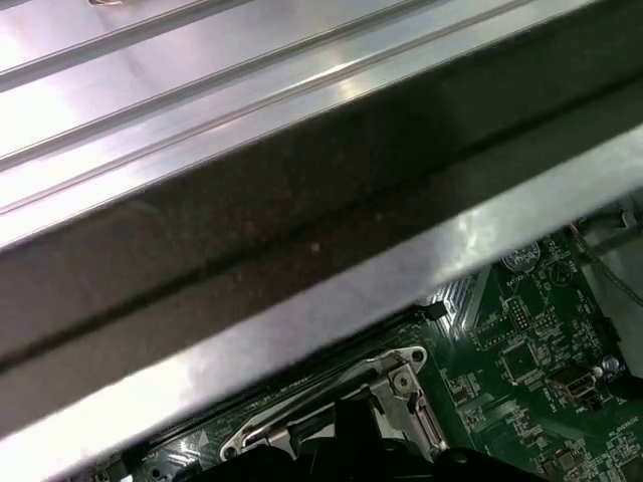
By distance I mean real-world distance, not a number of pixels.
* **the point at (518, 305)–the point at (167, 30) distance:** 9.1 in
* **the point at (56, 143) range from camera:** 7.9 in
* **the point at (364, 67) observed depth:** 8.7 in
* **the point at (413, 350) distance from viewpoint:** 7.3 in
* **the point at (518, 305) depth estimate:** 7.6 in
* **estimated depth of the point at (167, 30):** 8.3 in
* **foreground pick, the point at (170, 457) vs the point at (276, 111):** The point at (170, 457)
